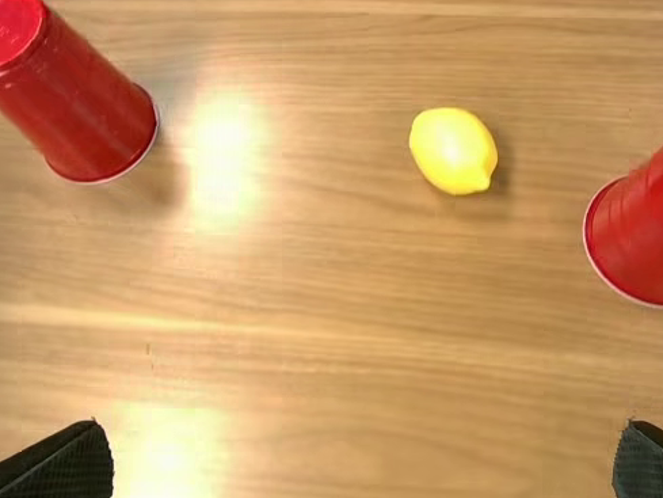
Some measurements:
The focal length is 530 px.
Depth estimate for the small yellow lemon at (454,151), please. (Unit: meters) 0.33 m.
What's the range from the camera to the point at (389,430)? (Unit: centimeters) 33 cm.
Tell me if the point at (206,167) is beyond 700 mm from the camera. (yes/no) No.
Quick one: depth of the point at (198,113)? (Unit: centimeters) 42 cm.
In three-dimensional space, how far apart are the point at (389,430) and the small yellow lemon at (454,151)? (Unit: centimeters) 18 cm.
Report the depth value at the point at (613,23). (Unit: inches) 16 in.
